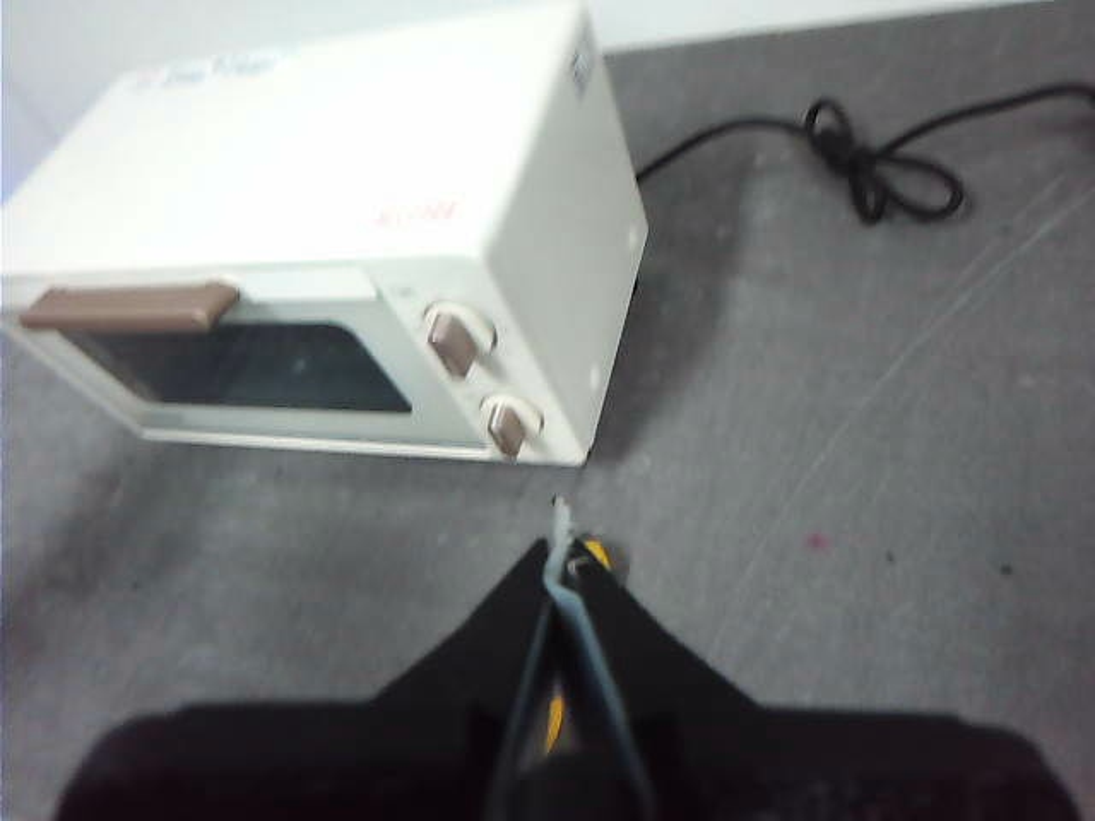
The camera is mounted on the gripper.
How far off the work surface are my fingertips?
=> I'd estimate 0.287 m.
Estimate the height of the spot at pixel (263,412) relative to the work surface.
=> It's 0.055 m up.
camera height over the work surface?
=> It's 0.404 m up.
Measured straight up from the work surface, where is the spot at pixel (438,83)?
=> It's 0.203 m up.
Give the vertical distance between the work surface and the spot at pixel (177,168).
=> It's 0.204 m up.
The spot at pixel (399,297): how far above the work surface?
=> Its height is 0.176 m.
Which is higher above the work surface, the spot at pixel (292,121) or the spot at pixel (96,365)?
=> The spot at pixel (292,121) is higher.
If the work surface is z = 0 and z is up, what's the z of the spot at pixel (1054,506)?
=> Its height is 0.000 m.
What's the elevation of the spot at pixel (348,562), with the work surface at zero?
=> It's 0.000 m up.
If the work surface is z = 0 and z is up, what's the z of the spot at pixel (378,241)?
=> It's 0.203 m up.
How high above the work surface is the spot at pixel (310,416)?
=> It's 0.055 m up.
